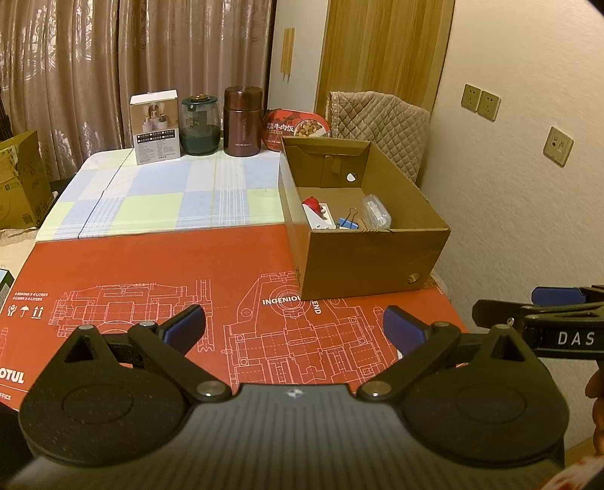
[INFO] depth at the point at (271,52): 131.8 cm
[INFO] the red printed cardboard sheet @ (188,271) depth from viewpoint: 43.1 cm
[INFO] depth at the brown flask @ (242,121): 71.4 cm
